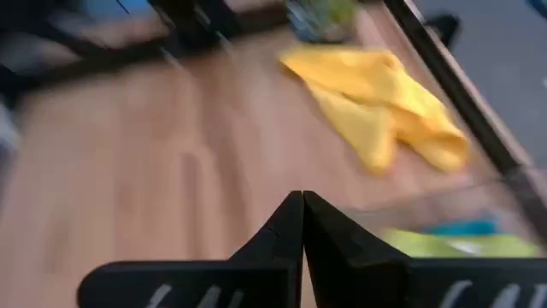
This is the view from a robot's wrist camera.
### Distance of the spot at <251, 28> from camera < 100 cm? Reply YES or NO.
YES

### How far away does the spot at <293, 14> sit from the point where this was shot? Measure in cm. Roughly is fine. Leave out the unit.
41

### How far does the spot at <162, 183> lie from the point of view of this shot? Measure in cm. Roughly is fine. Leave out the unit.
41

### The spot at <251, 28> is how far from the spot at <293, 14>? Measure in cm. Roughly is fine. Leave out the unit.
14

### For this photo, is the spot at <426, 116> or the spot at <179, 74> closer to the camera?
spot at <426, 116>

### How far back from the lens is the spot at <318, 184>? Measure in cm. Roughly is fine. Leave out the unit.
37

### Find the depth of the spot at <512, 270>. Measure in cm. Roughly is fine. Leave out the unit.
3

